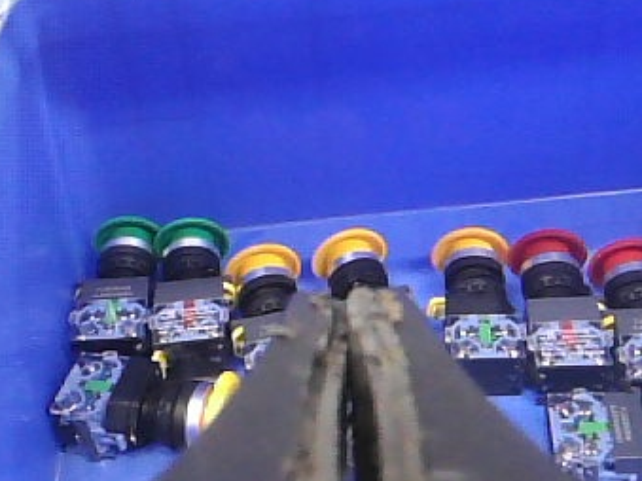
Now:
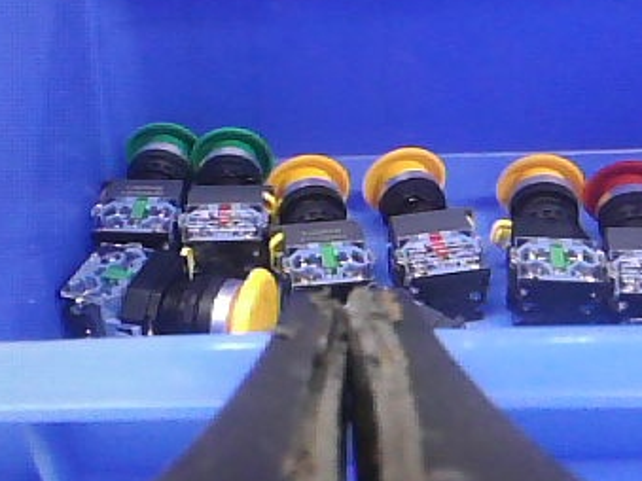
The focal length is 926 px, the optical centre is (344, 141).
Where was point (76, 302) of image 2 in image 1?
[64, 415]
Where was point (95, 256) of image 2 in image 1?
[77, 368]
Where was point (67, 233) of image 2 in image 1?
[48, 342]
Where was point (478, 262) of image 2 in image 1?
hidden
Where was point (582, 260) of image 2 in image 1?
[506, 334]
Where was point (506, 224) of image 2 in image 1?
[440, 301]
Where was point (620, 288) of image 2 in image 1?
[539, 362]
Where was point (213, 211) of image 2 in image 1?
[178, 309]
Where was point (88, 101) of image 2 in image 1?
[55, 214]
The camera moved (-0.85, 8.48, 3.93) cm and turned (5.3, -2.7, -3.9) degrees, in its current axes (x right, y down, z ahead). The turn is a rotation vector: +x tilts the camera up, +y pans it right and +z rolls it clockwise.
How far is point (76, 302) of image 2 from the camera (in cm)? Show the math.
In image 1: (64, 415)
Lens distortion: small
Corrected for the turn = (64, 415) rotated by (-5.3, 2.7, 3.9) degrees = (82, 488)
Parallax in y = 488 - 302 = 186 px
Pixels from centre = 488 - 141 = 347 px
Depth = (focal length * move down - pixels from centre * move ahead) / parallax = (926 * 8.48 - 347 * 3.93) / 186 = (7852.48 - 1363.71) / 186 = 6488.77 / 186 = 34.9 cm
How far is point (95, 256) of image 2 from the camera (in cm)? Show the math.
In image 1: (77, 368)
Lens distortion: small
Corrected for the turn = (77, 368) rotated by (-5.3, 2.7, 3.9) degrees = (99, 440)
Parallax in y = 440 - 256 = 184 px
Pixels from centre = 440 - 141 = 299 px
Depth = (focal length * move down - pixels from centre * move ahead) / parallax = (926 * 8.48 - 299 * 3.93) / 184 = (7852.48 - 1175.07) / 184 = 6677.41 / 184 = 36.3 cm
